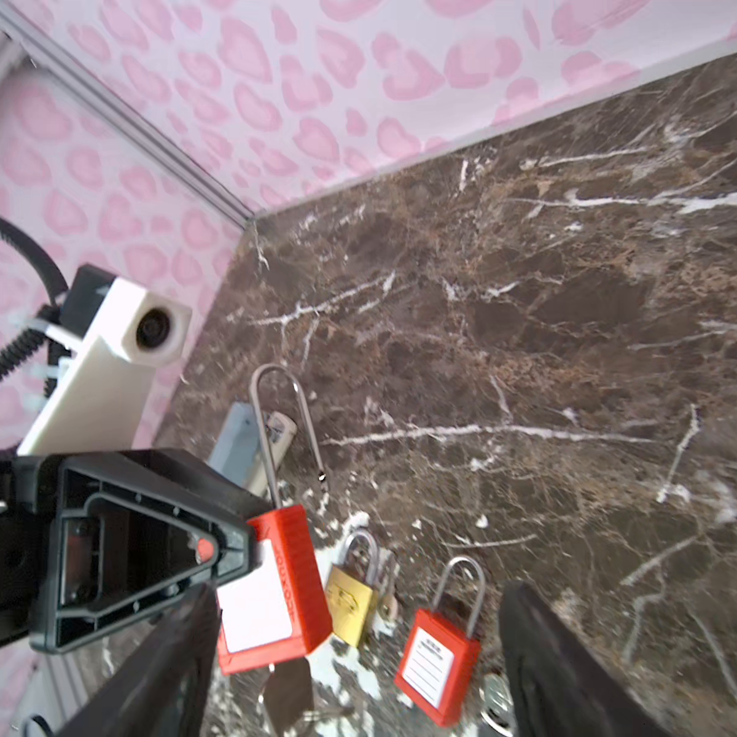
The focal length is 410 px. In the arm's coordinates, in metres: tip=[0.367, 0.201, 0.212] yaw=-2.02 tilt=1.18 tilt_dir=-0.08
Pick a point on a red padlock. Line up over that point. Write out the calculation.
Red padlock: pixel (437, 666)
Going straight down, the gripper lands at: (595, 633)
Gap right in the picture ≈ -0.088 m
Gap up in the picture ≈ -0.013 m
Picture right, in the arm's axes = (cos(yaw), sin(yaw)) = (cos(-2.02), sin(-2.02)) = (-0.434, -0.901)
Picture up, in the arm's axes = (-sin(yaw), cos(yaw)) = (0.901, -0.434)
Move = gap right · picture right + gap up · picture up = -0.088 · (-0.434, -0.901) + (-0.013) · (0.901, -0.434) = (0.026, 0.085) m
Target = tip + move = (0.367, 0.201) + (0.026, 0.085) = (0.393, 0.286) m
Length of the move = √(0.026² + 0.085²) = 0.089 m
Lined up before the move (within 0.02 m)? 0.089 ≥ 0.02, so no
